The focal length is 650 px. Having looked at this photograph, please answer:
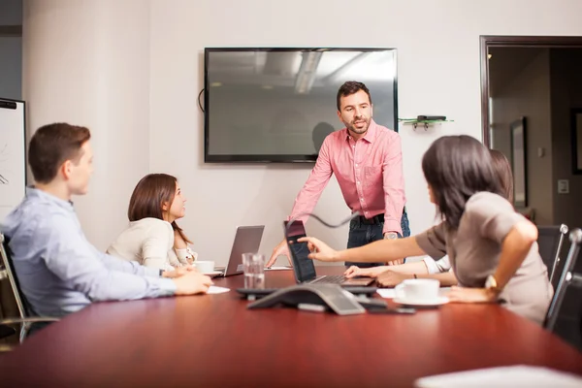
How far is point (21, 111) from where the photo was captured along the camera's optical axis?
153 inches

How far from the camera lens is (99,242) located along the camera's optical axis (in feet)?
12.7

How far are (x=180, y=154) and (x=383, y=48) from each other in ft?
4.93

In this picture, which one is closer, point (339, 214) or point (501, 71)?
point (339, 214)

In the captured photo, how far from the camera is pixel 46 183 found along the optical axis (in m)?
1.88

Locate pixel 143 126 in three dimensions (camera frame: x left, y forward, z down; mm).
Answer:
(956, 4215, -436)

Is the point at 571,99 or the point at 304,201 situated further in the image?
the point at 571,99

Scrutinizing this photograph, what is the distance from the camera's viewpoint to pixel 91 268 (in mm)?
1758

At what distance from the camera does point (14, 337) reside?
2377mm

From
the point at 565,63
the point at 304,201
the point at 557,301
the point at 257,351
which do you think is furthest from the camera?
the point at 565,63

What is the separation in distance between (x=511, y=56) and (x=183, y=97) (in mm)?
4082

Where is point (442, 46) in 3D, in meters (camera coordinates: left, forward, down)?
(-1.01, 4.36, -0.99)

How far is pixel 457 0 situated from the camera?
437cm

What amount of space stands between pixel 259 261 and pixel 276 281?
0.34m

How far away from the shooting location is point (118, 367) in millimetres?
1076

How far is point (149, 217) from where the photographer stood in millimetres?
2781

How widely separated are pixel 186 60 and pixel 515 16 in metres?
2.22

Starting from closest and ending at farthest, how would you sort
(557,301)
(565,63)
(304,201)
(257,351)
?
(257,351), (557,301), (304,201), (565,63)

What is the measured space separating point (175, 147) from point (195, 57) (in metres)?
0.61

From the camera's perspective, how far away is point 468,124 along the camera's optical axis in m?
4.36

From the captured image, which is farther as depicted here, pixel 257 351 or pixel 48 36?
pixel 48 36

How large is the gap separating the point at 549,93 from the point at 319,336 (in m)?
6.02

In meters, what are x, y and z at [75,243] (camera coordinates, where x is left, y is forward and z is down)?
(0.58, 1.76, 0.14)
